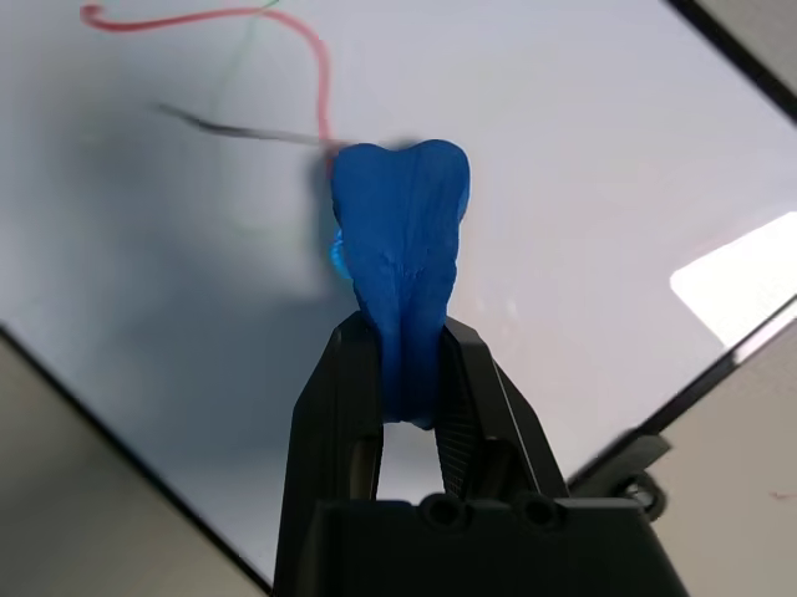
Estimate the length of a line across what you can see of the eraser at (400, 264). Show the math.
Physical size ≈ 6.8 cm
Edge pixels: (400, 149), (400, 421)
Size in pixels = 421 − 149 = 272 px
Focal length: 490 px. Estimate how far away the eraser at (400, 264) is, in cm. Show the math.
Distance = focal length × physical size / size in pixels = 490 × 6.8 / 272 = 12.2 cm
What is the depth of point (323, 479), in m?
0.075
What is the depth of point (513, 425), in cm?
8.7
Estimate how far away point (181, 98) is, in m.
0.156
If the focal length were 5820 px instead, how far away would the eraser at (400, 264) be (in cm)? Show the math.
Distance = focal length × physical size / size in pixels = 5820 × 6.8 / 272 = 145.5 cm
